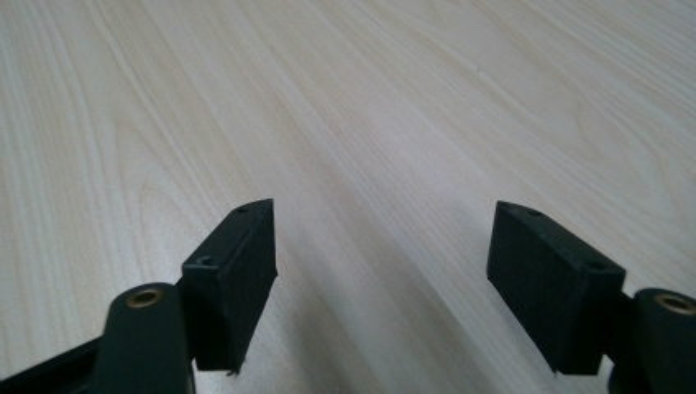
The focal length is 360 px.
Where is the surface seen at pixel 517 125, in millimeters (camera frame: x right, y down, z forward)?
(76, -32, 159)

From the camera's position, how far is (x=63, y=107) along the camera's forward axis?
164 mm

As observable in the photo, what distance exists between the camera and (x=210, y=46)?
18.5 centimetres

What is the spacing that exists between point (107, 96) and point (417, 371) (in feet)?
0.588

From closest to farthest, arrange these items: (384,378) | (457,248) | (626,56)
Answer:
(384,378)
(457,248)
(626,56)

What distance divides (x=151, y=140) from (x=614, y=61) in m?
0.227

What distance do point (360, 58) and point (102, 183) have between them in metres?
0.130

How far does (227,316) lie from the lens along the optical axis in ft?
0.217

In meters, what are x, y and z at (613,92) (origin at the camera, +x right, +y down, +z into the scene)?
(0.127, -0.050, 0.169)

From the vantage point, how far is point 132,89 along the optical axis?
17.0cm

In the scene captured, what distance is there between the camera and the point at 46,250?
0.425ft

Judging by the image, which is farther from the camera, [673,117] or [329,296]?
[673,117]

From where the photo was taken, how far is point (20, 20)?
7.71 inches

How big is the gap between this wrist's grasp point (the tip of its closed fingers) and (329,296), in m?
0.033

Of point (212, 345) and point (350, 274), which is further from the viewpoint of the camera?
point (350, 274)

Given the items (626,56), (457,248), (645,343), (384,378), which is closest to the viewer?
(645,343)

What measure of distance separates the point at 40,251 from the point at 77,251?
0.045ft

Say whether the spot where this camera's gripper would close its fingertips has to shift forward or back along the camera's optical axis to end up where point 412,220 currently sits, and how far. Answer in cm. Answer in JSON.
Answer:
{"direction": "forward", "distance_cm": 2.3}

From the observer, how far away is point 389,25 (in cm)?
19.4

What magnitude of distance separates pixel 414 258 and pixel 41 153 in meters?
0.161

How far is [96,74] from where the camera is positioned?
175 mm

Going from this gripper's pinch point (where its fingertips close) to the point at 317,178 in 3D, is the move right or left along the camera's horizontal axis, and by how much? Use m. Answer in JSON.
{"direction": "left", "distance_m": 0.021}

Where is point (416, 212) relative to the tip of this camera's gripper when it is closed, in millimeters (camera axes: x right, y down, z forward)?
(18, 0, 25)

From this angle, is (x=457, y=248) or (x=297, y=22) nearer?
(x=457, y=248)

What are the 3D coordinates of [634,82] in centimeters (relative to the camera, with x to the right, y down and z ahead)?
(13.9, -5.5, 17.2)

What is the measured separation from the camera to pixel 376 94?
168 mm

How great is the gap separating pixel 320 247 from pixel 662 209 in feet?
0.436
